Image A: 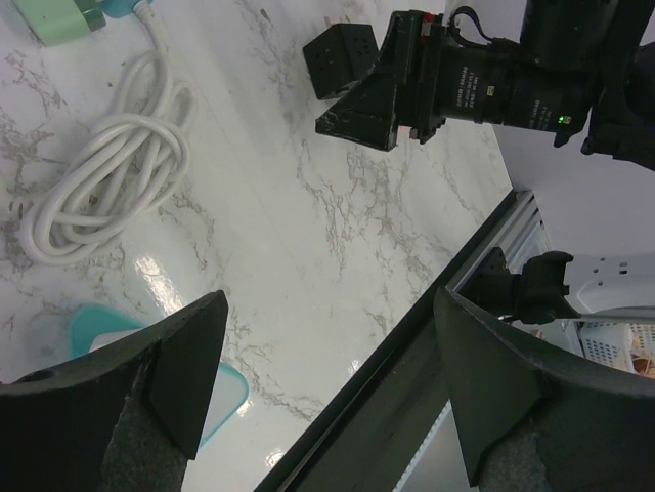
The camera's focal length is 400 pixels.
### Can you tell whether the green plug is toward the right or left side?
left

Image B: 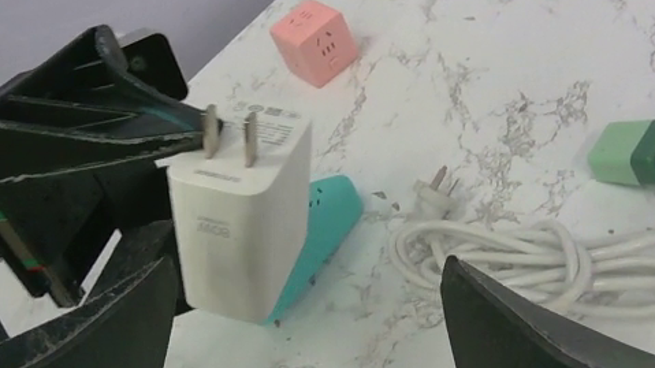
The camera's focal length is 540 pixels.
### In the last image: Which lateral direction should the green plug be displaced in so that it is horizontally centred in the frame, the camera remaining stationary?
left

